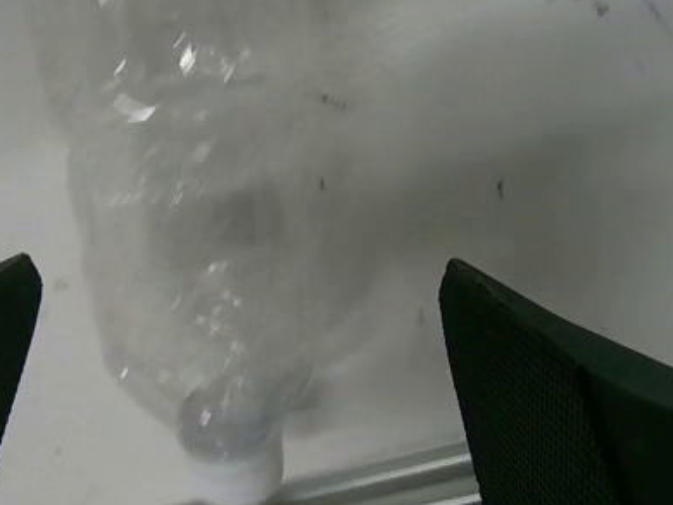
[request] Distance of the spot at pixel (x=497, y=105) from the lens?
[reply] 184 mm
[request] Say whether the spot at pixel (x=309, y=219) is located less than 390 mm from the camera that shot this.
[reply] Yes
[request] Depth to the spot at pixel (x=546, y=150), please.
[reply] 190 mm
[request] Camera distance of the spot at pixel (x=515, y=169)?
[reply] 193 mm
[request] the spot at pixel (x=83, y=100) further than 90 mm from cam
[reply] Yes
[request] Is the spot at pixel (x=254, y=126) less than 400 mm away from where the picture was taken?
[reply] Yes
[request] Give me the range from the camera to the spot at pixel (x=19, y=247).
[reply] 220 mm
